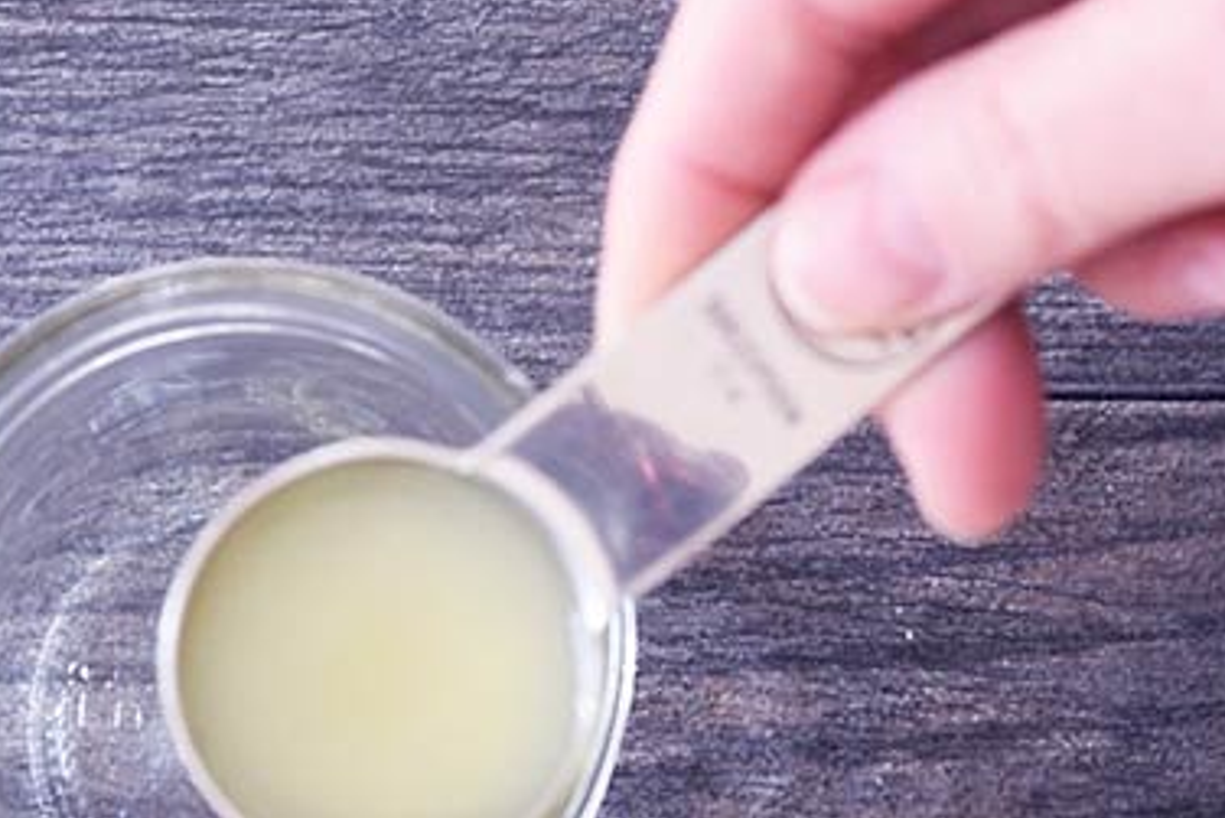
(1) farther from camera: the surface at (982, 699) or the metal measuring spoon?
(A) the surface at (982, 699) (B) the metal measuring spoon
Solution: A
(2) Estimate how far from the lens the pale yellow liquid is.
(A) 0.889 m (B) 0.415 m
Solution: B
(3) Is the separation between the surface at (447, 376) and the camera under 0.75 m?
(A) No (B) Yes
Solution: B
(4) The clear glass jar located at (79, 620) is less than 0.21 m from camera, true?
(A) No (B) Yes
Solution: A
